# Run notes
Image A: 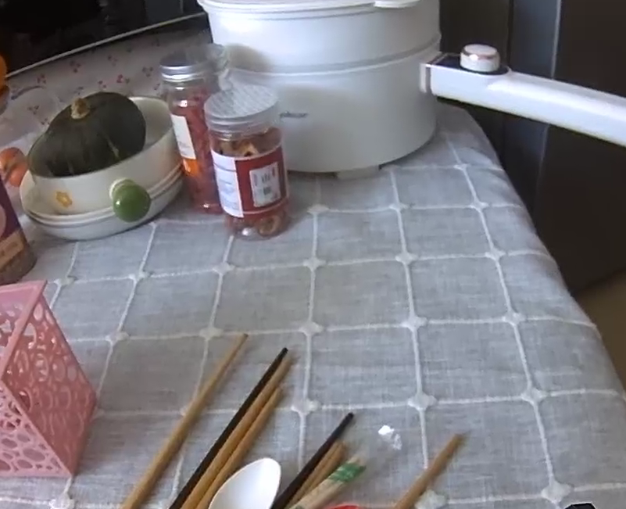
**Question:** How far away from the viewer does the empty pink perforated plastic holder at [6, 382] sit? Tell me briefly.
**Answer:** Its depth is about 10.3 inches.

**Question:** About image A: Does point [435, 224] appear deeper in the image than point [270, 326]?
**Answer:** Yep

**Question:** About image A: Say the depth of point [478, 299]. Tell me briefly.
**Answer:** Roughly 16.2 inches from the viewpoint.

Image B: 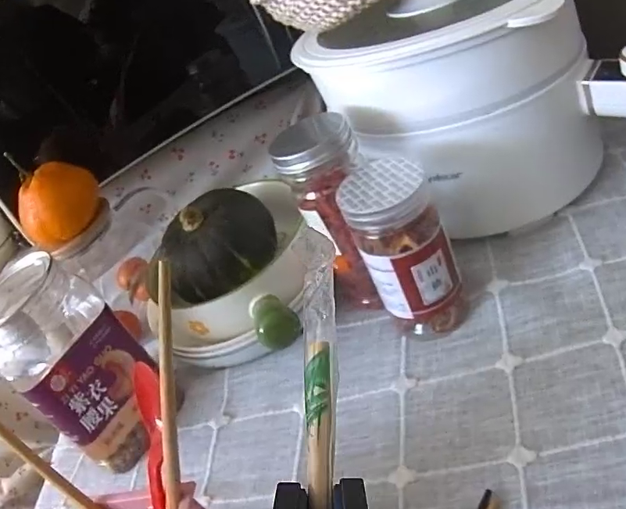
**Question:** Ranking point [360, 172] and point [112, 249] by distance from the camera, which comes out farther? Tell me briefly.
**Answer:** Point [112, 249] is further.

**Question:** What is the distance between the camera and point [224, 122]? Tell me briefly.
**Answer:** 26.3 inches from the camera.

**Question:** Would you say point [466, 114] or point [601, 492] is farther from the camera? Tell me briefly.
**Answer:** The farther one is point [466, 114].

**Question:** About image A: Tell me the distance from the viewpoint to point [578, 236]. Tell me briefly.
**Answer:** I'd say 28.9 inches.

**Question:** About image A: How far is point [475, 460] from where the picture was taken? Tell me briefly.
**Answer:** Somewhere near 12.0 inches.

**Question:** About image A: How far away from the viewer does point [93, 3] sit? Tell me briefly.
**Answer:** It's roughly 24.4 inches from the lens.

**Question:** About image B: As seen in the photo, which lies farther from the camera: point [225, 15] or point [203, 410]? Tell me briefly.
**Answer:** Point [225, 15] is further.

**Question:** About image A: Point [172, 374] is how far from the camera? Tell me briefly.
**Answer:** The camera is 15.0 inches from point [172, 374].

